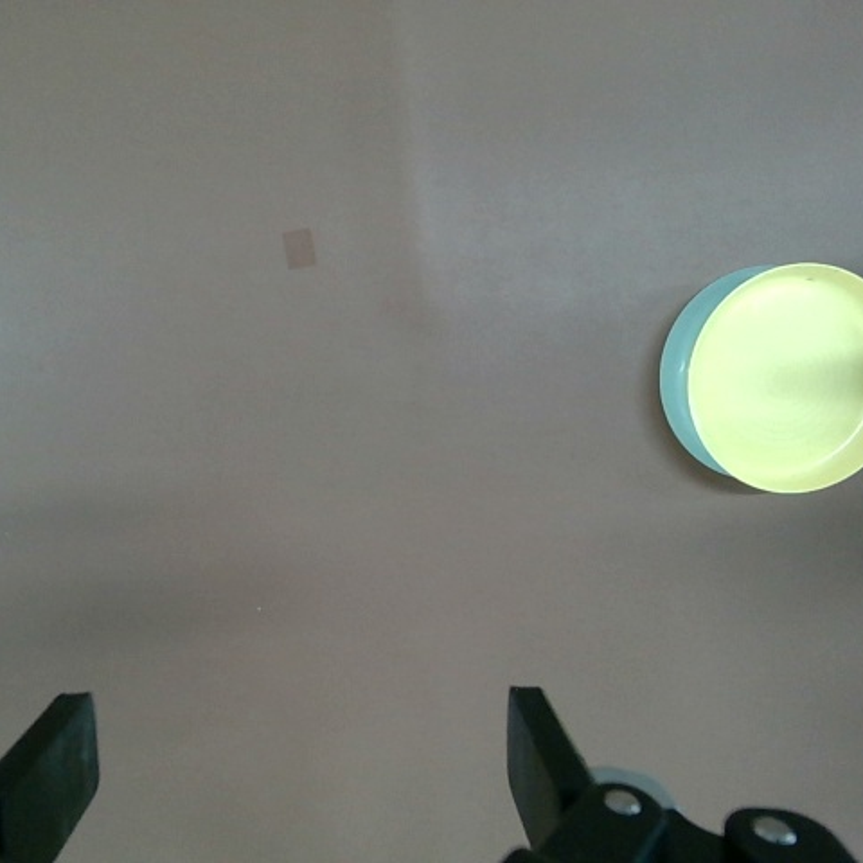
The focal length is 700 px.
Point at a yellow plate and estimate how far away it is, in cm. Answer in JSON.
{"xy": [800, 358], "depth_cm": 57.2}
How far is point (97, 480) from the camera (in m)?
0.587
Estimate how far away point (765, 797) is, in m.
0.642
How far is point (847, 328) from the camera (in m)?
0.565
